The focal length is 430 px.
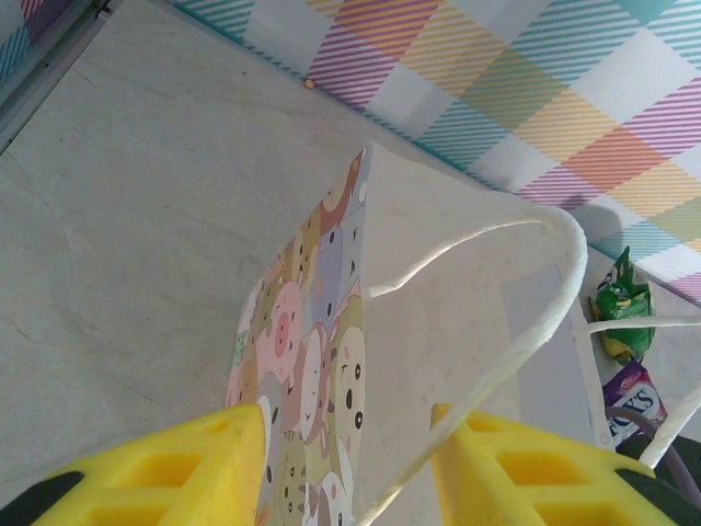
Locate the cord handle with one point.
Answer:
(562, 300)

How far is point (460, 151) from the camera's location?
60.6 centimetres

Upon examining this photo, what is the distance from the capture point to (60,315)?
0.35 meters

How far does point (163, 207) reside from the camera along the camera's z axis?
412 millimetres

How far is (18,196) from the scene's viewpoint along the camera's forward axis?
1.185ft

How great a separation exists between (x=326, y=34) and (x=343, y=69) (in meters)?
0.05

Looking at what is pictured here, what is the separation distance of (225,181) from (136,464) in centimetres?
41.0

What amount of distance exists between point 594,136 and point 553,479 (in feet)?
1.88

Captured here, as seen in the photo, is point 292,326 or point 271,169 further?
point 271,169

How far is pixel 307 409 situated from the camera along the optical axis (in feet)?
0.66

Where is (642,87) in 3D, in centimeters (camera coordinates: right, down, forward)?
(32.5, -19.3, 46.4)

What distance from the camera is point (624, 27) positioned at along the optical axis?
1.374ft

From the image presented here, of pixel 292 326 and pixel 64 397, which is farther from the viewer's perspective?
pixel 64 397

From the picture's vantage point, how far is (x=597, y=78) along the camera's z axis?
46.7 centimetres

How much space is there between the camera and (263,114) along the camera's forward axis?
49.7cm

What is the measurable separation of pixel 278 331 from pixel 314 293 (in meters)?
0.06

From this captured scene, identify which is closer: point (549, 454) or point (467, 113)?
point (549, 454)

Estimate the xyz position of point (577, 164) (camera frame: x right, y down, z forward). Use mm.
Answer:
(315, -134, 577)
